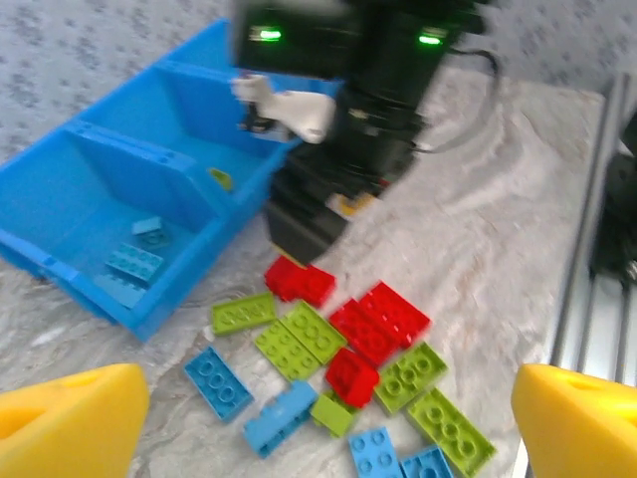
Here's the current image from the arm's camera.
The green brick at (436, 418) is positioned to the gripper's right.
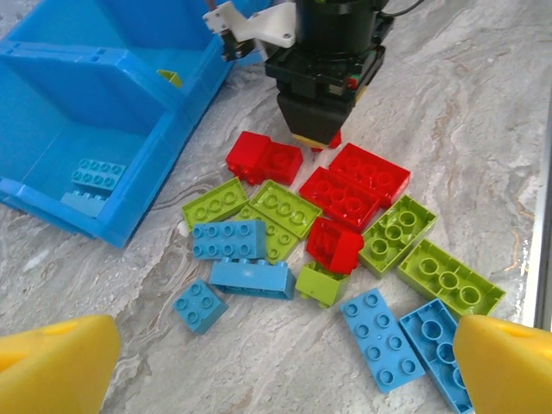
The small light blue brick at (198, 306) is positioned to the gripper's left.
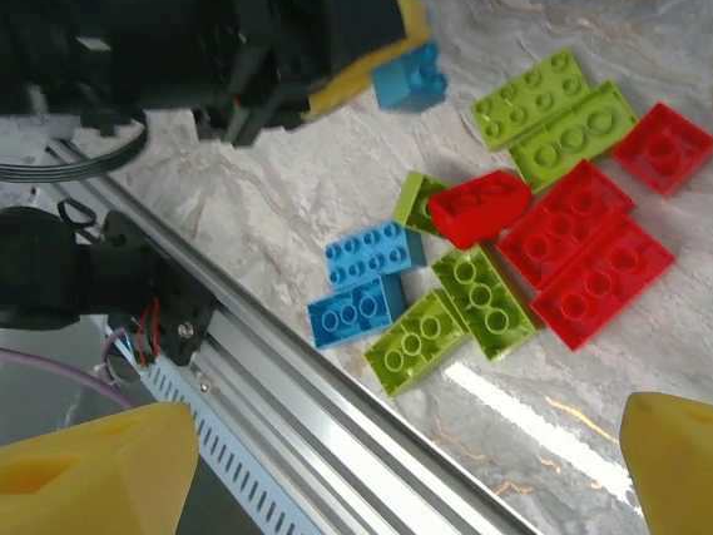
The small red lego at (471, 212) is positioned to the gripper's right.
